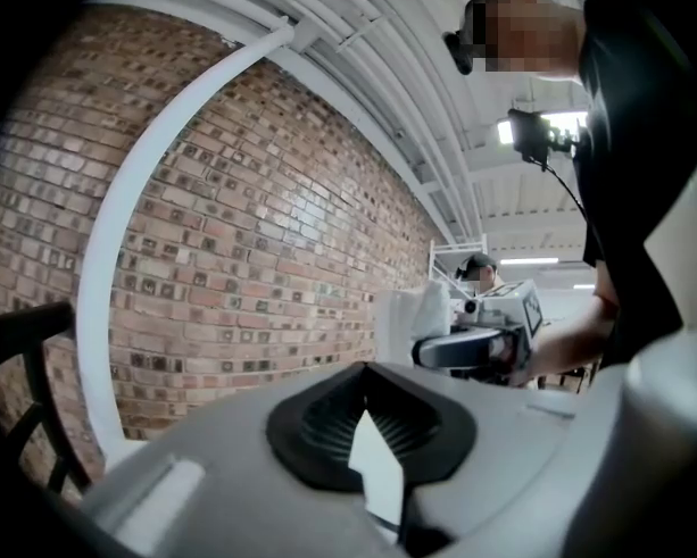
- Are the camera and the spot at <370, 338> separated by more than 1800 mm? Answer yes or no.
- No.
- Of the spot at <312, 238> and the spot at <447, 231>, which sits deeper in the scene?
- The spot at <447, 231>.
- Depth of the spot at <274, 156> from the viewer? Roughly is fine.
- 615 mm.
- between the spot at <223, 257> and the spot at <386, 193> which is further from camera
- The spot at <386, 193>.
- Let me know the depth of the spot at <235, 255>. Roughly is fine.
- 549 mm.
